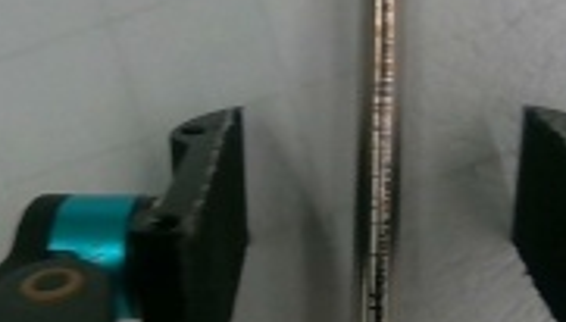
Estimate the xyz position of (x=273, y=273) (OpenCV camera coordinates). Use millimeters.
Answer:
(-1, 18, 109)

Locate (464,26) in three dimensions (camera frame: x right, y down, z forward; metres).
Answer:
(0.029, -0.021, 0.107)

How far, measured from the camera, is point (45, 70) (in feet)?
0.365

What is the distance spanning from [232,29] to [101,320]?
5.9 centimetres

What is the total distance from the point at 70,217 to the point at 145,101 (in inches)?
1.45

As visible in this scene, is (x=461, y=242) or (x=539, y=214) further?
(x=461, y=242)

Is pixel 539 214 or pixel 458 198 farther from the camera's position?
pixel 458 198

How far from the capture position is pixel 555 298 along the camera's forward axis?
0.267ft

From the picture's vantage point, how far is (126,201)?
0.078 meters

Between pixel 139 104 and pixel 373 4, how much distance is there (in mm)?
41

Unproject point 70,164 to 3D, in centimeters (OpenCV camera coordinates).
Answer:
(-3.4, 0.0, 11.1)

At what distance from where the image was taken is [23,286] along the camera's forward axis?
67 mm

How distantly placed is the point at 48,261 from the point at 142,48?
4.8cm

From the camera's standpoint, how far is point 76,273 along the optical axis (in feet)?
0.228

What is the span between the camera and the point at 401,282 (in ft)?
0.353

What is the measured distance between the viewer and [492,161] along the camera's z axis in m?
0.107

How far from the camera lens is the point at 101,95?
0.363 ft

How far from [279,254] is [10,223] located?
44 mm

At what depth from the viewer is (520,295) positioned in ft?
0.354

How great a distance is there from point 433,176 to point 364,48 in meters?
0.023
